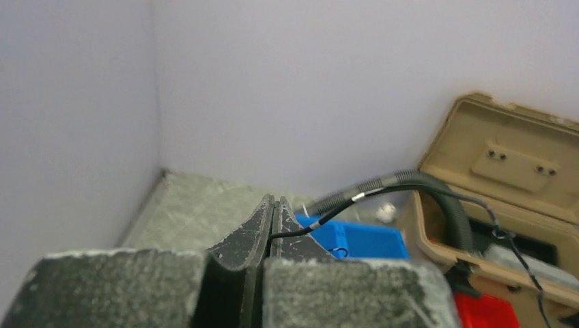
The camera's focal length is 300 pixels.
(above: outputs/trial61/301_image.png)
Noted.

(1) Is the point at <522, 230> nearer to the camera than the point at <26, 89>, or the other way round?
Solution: the point at <26, 89>
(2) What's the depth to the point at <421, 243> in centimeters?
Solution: 60.3 centimetres
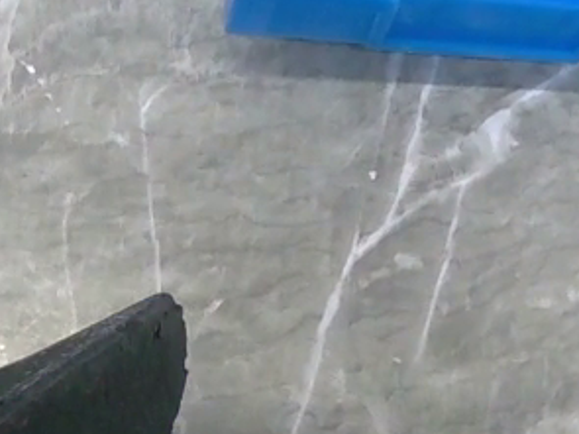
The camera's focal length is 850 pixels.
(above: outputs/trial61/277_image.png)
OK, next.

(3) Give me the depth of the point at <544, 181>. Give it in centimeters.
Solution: 27.8 centimetres
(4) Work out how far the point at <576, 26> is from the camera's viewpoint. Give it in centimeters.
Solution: 24.3 centimetres
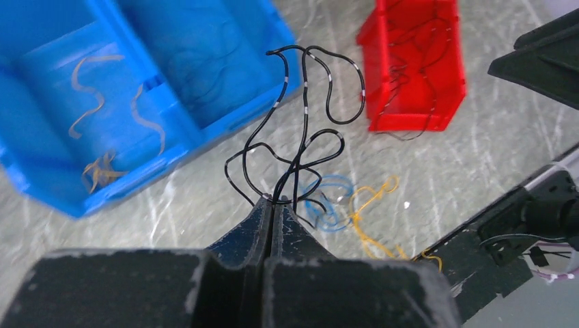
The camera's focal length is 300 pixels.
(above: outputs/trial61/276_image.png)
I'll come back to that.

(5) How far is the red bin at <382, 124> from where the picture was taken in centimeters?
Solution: 41.0 centimetres
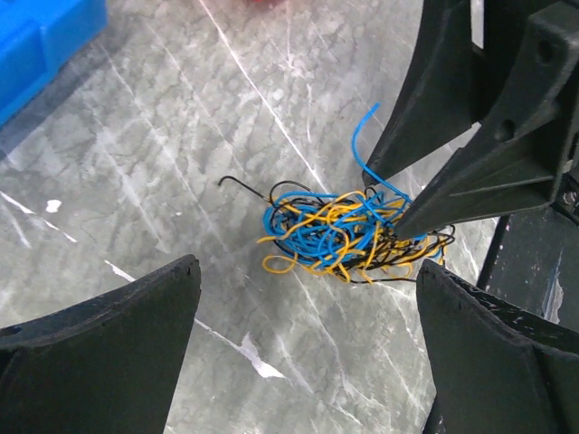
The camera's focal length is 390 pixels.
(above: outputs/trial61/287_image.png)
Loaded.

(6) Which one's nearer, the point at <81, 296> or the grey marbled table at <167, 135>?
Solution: the point at <81, 296>
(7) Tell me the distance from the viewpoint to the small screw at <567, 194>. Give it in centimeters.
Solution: 34.0 centimetres
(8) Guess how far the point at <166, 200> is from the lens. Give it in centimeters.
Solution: 22.8 centimetres
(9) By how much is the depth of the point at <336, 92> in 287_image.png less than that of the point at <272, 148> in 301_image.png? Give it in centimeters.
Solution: 50.9 centimetres
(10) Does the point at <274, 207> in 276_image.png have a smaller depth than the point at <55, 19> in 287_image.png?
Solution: yes
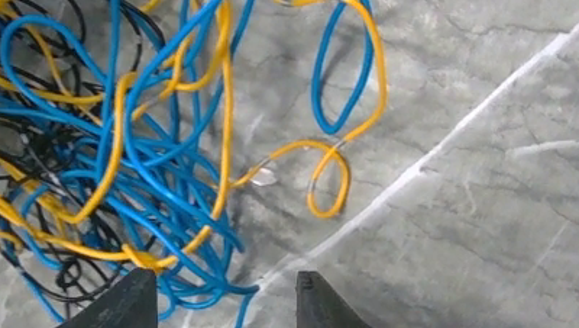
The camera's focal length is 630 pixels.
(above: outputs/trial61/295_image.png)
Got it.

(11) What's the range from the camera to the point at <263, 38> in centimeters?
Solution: 17.1 centimetres
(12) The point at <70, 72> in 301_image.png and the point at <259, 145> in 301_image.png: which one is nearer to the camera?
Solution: the point at <70, 72> in 301_image.png
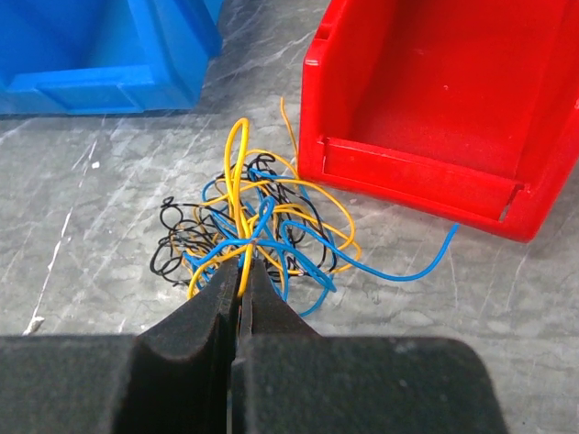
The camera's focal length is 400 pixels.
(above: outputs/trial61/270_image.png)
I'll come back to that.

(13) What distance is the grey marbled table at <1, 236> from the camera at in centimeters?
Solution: 30.6 centimetres
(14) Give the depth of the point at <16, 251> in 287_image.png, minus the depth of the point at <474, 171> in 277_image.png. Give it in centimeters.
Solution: -7.6 centimetres
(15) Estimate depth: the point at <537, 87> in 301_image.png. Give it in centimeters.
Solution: 65.4 centimetres
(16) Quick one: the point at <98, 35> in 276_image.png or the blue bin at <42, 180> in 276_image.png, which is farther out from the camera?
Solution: the point at <98, 35> in 276_image.png
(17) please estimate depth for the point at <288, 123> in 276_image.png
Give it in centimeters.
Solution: 42.5 centimetres
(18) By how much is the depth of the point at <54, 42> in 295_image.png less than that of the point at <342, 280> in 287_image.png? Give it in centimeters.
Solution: 5.9 centimetres
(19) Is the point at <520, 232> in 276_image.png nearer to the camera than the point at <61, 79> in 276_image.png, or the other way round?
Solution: the point at <61, 79> in 276_image.png
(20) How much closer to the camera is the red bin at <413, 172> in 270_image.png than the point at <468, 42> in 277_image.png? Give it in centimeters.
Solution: 4.9 centimetres
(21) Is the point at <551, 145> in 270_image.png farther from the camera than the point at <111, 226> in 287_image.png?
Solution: no
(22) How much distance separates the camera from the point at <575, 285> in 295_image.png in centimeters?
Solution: 14.6 centimetres
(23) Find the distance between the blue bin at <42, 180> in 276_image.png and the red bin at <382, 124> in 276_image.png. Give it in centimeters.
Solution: 39.7 centimetres
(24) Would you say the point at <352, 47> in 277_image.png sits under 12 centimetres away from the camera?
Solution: no
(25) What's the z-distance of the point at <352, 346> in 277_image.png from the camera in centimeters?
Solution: 25.5 centimetres
